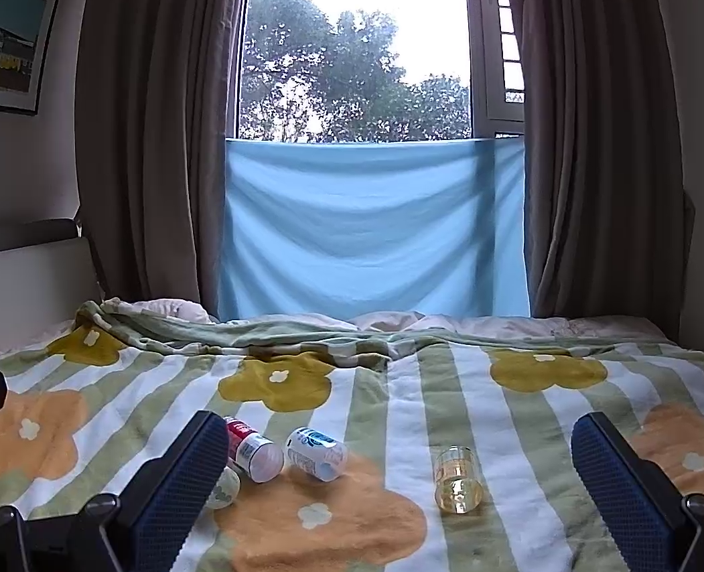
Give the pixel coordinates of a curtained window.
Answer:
[370, 110]

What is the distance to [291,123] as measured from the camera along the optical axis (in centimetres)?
137.3

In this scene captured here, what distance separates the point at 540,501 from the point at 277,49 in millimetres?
1538

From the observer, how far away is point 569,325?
1.07 meters

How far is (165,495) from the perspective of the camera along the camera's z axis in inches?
3.00

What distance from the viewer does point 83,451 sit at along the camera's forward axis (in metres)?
0.55

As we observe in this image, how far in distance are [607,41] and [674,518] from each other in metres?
1.44

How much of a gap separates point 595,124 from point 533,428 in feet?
3.19

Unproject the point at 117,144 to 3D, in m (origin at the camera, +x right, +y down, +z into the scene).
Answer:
(-0.821, -0.487, 1.199)

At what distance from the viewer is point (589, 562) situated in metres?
0.32

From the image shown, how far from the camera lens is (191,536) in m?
0.41

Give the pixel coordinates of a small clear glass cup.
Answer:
[455,478]

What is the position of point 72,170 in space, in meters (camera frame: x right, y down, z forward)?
(-1.073, -0.438, 1.254)

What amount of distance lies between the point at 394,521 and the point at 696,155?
4.323 ft

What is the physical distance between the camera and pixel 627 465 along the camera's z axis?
74mm

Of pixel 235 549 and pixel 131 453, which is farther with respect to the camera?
pixel 131 453

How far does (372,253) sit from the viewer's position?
138.0cm

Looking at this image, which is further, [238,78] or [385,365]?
[238,78]

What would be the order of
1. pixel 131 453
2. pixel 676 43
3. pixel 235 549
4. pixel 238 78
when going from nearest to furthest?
1. pixel 235 549
2. pixel 131 453
3. pixel 676 43
4. pixel 238 78
